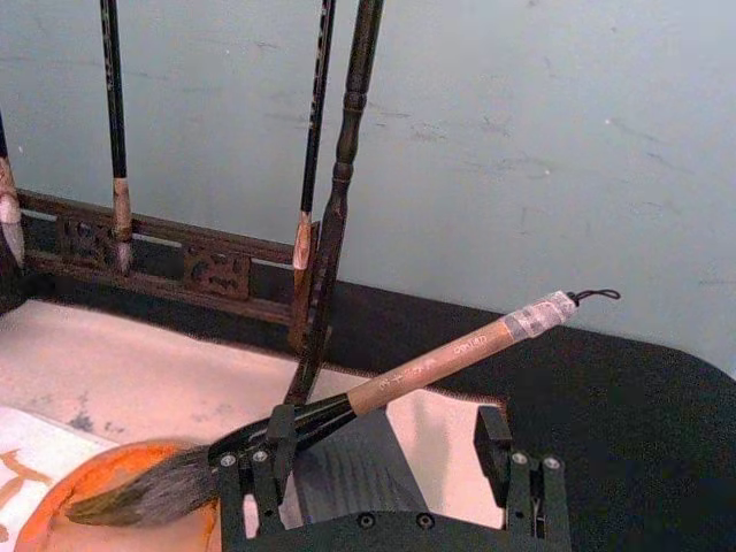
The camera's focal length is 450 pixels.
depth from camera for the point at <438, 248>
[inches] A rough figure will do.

Approx. 19 inches

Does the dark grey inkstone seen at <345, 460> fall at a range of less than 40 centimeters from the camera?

Yep

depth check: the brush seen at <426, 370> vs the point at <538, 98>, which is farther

The point at <538, 98>

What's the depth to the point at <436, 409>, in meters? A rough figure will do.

Approx. 0.33 meters

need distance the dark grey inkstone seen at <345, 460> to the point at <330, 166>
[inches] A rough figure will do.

Approx. 12 inches

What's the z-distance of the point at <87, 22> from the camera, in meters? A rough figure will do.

Approx. 0.42 meters

